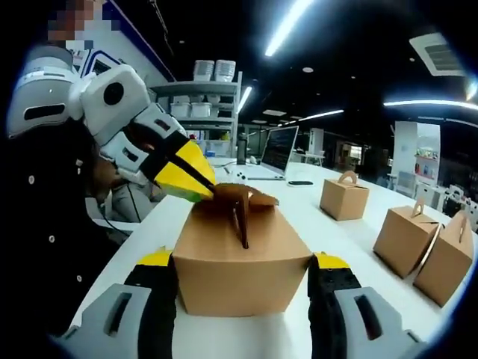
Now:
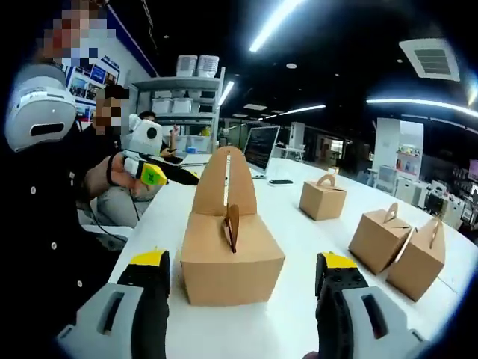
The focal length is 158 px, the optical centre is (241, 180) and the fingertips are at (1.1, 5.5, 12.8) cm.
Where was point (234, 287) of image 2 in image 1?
[245, 292]
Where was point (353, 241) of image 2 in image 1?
[378, 241]
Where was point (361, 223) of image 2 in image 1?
[387, 219]
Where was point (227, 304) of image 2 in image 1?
[235, 313]
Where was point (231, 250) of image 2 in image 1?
[242, 244]
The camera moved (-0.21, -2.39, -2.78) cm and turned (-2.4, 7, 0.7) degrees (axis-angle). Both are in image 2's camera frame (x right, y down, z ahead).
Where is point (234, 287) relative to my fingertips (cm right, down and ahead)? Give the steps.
In image 1: (245, 292)
Lens distortion: too large to triangulate
Depth by eye ≈ 13.4 cm
Right of the camera ≈ -0.7 cm
Down from the camera ≈ 10.9 cm
Offset = (right, down, depth) - fingertips = (-0.7, 10.9, 13.4) - (1.1, 5.5, 12.8) = (-1.8, 5.4, 0.6) cm
Would closing now pinch that exact spot? no
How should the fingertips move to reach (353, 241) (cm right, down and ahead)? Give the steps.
In image 1: (378, 241)
Lens distortion: too large to triangulate
Depth by eye ≈ 23.8 cm
Right of the camera ≈ 22.1 cm
Down from the camera ≈ 11.9 cm
Offset = (right, down, depth) - fingertips = (22.1, 11.9, 23.8) - (1.1, 5.5, 12.8) = (21.0, 6.4, 11.0) cm
Would closing now pinch that exact spot? no
